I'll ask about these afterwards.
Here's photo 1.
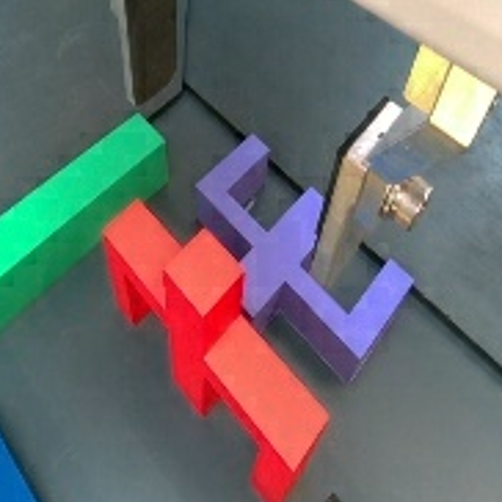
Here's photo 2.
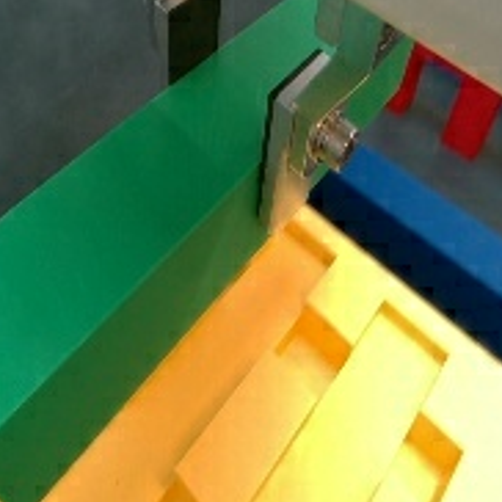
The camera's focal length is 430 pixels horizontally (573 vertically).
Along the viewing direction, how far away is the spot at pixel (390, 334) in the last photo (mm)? 258 millimeters.
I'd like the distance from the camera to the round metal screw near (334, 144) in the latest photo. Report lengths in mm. 107 millimeters.
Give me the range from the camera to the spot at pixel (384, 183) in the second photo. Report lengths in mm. 334 millimeters.
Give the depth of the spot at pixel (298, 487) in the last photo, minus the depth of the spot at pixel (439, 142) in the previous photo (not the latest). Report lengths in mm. 112 millimeters.
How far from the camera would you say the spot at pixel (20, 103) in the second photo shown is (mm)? 302 millimeters.
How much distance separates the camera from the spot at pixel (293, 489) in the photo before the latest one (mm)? 271 millimeters.
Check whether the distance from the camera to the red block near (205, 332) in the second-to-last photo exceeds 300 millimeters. No.
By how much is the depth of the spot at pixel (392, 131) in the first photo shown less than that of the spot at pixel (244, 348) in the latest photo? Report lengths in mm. 136 millimeters.
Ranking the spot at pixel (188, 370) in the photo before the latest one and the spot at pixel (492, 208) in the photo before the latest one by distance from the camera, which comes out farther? The spot at pixel (492, 208) in the photo before the latest one.
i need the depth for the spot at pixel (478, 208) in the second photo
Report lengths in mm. 380 millimeters.
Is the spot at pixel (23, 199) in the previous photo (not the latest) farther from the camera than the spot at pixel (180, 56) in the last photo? Yes.
